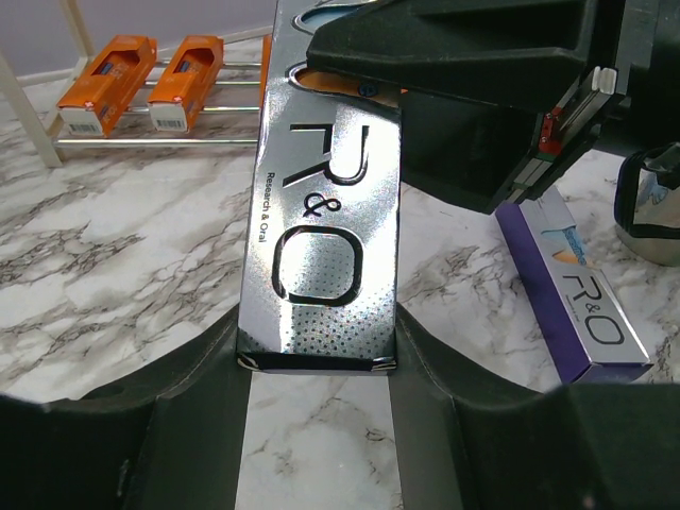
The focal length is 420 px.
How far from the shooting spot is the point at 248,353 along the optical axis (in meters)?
0.112

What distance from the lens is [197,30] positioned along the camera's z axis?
634 millimetres

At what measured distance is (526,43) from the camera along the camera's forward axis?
12.5 centimetres

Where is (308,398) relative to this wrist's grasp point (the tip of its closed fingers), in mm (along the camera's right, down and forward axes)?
(-18, 79, 142)

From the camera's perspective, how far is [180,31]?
2.036 feet

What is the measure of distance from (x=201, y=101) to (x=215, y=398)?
0.436 metres

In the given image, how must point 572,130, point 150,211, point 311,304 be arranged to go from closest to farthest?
point 311,304 < point 572,130 < point 150,211

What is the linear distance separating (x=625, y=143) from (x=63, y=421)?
7.49 inches

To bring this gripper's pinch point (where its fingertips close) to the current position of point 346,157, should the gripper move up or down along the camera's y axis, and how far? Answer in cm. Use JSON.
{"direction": "up", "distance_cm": 5.2}

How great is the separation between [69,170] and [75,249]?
11.6cm

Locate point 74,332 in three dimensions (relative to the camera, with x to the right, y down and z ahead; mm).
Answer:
(-203, 54, 312)

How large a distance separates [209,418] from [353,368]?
4.4cm

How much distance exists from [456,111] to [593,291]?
0.214 meters

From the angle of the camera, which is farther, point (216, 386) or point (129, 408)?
point (216, 386)

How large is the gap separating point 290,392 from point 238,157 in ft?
0.895

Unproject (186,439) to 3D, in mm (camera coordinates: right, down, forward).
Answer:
(-26, 30, 70)

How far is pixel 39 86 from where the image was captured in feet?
1.714

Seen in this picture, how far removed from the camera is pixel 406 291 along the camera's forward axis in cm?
35.6

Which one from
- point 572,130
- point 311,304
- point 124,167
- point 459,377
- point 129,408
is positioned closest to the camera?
point 129,408

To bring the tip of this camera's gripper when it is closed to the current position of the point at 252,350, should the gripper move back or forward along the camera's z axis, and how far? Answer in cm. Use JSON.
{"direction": "back", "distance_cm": 3.6}

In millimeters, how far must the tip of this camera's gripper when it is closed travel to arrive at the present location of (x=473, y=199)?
87

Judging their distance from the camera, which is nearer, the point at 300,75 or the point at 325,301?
the point at 325,301

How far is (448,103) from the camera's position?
188 millimetres

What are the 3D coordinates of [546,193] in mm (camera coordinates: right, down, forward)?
(192, -62, 389)

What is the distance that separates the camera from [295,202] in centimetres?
12.8

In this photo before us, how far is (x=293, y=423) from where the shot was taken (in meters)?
0.280

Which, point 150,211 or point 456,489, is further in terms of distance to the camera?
point 150,211
